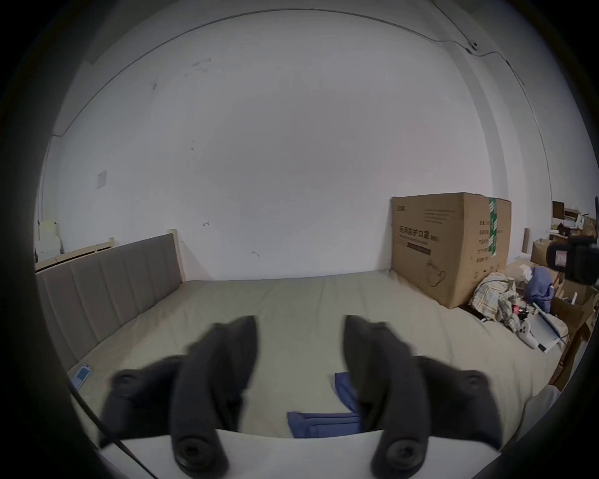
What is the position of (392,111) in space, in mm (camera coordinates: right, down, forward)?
(675, -946, 952)

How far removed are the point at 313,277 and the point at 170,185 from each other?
1.199 metres

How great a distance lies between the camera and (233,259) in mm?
1112

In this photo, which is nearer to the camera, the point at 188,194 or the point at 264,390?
the point at 264,390

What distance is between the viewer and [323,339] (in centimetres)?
52.4

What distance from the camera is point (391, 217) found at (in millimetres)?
1091

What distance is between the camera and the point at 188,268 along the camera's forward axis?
43.68 inches

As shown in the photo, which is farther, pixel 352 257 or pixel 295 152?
pixel 352 257

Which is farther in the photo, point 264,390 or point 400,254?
point 400,254

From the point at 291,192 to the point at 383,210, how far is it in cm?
62.0

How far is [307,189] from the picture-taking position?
105.2 centimetres

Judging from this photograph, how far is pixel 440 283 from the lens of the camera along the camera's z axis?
628 mm

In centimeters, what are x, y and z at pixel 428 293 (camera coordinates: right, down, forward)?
(64.6, 26.7, 70.7)

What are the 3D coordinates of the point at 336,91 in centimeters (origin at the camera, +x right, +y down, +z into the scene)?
(25.4, -103.8, 93.3)

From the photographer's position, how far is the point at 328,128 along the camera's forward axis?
98.5cm

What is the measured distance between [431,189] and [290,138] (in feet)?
3.537

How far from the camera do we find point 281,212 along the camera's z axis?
1073 millimetres

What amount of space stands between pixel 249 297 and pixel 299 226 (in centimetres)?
51.4

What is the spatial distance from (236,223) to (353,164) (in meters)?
0.833

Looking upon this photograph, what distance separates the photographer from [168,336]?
1.604 feet

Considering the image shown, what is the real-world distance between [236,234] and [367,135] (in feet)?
3.559
